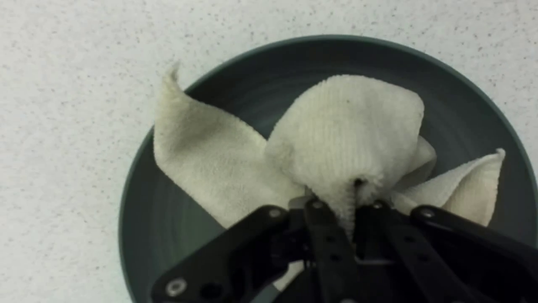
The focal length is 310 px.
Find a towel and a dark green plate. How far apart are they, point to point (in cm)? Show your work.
Towel: at (344, 150), depth ~ 13.7 cm
Dark green plate: at (253, 86), depth ~ 19.5 cm
Offset across the image ~ 6.0 cm
Depth offset = 19.5 - 13.7 = 5.8 cm
Distance = sqrt(offset across the image**2 + depth offset**2) = sqrt(6.0**2 + 5.8**2) = 8.3 cm
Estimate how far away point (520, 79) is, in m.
0.198
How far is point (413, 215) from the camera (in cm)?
11.9
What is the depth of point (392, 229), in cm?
10.2
